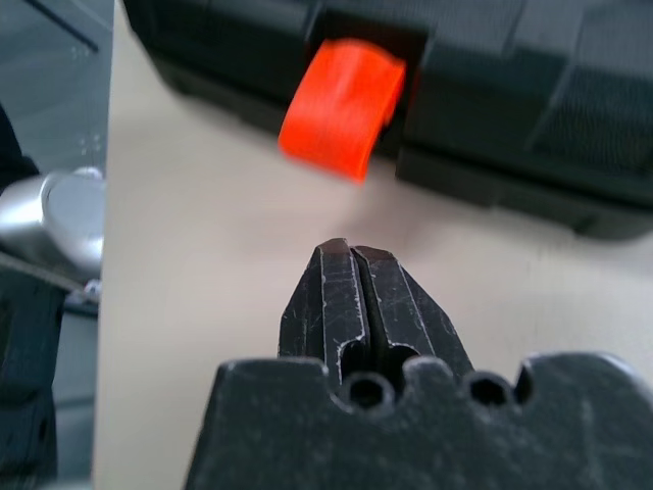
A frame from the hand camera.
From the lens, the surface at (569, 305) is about 140 mm away.
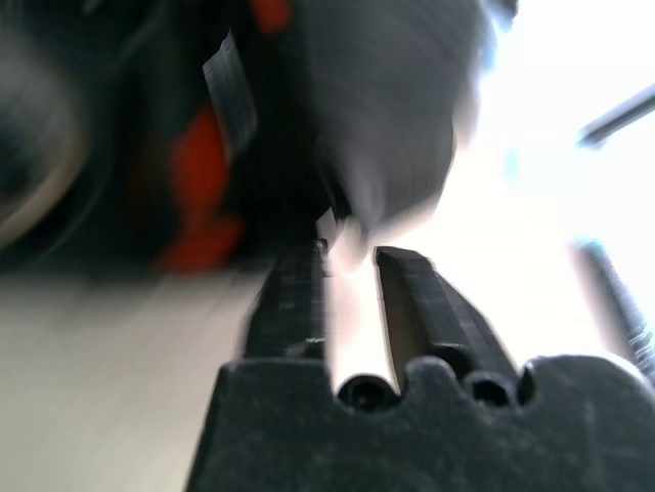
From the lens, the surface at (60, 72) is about 119 mm away.
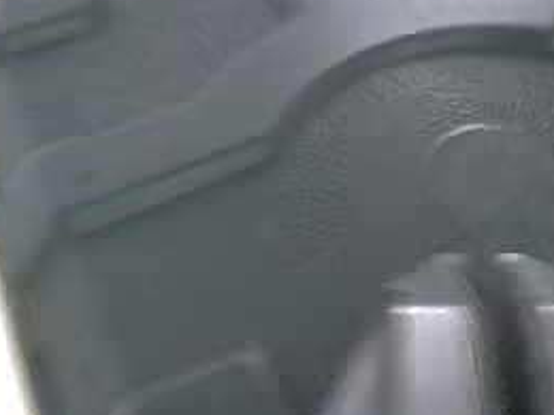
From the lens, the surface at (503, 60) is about 144 mm away.
